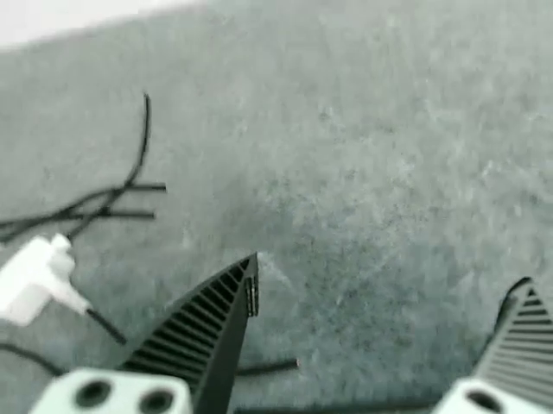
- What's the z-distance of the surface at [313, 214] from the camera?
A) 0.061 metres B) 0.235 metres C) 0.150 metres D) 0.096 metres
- B
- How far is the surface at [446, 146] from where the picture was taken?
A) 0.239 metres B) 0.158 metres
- A
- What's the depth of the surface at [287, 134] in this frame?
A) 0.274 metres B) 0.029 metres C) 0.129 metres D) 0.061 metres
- A
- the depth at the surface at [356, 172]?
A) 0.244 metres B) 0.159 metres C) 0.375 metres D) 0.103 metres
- A
